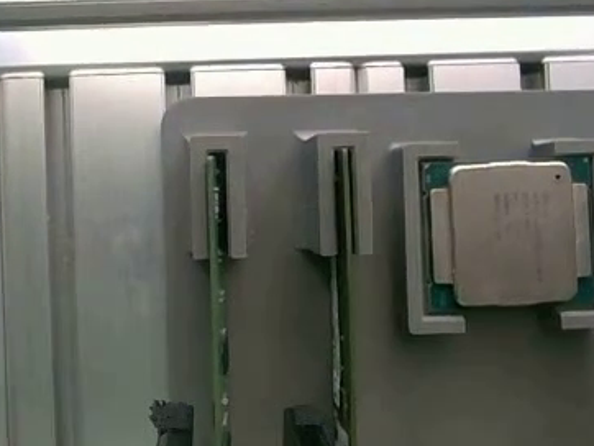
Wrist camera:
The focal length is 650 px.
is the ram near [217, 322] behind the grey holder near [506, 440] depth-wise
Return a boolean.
false
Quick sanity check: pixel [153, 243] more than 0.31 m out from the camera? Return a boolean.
false
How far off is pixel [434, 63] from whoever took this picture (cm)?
22.3 cm
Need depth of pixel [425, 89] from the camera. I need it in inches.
8.9 in
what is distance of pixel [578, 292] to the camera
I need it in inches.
8.4 in
